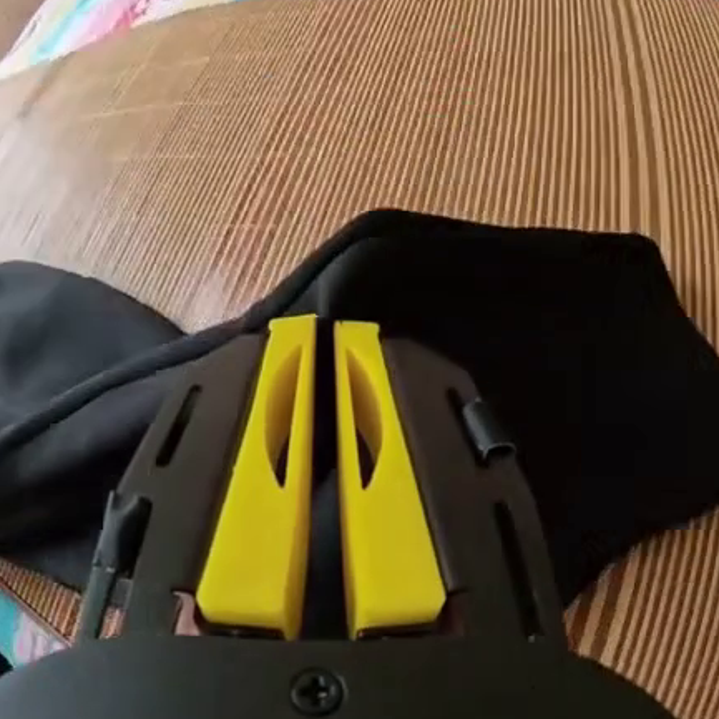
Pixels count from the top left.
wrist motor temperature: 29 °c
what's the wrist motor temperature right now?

29 °c

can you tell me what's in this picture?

a gripper with yellow fingers is over some black fabric lying on a brown striped mat.

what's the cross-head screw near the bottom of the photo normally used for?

it's used to fasten parts together.

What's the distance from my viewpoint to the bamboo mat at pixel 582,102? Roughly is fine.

38 cm

